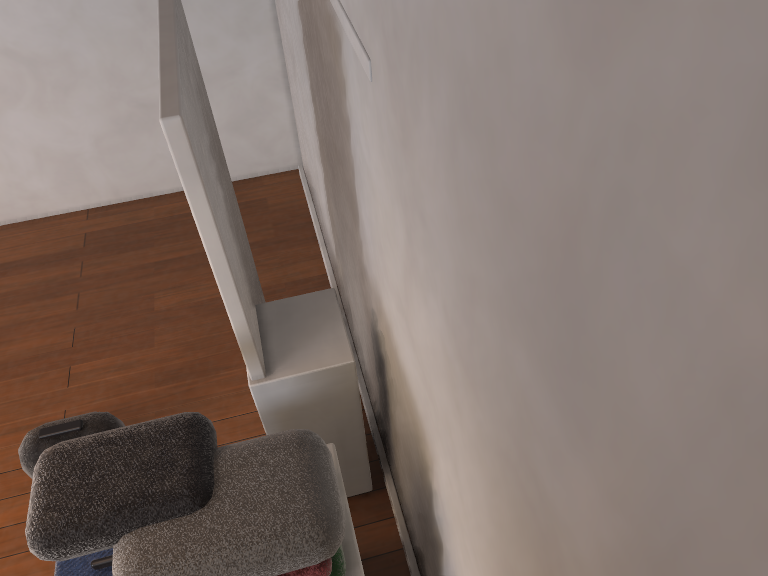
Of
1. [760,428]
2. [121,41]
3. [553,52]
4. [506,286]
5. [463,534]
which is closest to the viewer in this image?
[760,428]

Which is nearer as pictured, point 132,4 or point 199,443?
point 199,443

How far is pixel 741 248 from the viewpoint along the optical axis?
0.344 metres

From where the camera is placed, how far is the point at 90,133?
12.721 ft

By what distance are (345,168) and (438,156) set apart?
3.824 feet

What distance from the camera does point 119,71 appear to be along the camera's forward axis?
11.997 ft

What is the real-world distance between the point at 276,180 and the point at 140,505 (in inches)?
126.08

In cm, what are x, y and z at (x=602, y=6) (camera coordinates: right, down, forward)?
(14.9, -19.2, 42.3)

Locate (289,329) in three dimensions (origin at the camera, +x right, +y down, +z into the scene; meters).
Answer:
(-0.324, 0.142, 2.124)

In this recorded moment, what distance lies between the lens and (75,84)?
364.5 cm

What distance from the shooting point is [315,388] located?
2.068m

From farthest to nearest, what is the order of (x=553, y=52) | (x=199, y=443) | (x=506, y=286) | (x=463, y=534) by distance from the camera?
(x=199, y=443) > (x=463, y=534) > (x=506, y=286) > (x=553, y=52)

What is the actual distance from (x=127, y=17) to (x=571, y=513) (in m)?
3.670

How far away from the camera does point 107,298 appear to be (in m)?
3.656

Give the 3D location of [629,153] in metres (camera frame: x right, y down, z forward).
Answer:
(0.170, -0.093, 0.430)

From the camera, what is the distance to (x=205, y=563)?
54.42 inches

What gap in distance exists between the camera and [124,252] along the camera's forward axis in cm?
392.5

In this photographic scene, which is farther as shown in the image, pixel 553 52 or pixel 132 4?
pixel 132 4

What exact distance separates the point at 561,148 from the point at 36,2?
369.2 centimetres

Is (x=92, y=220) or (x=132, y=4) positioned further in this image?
(x=92, y=220)

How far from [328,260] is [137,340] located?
114.5cm

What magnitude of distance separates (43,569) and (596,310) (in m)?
2.864

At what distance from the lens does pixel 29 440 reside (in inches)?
104.97
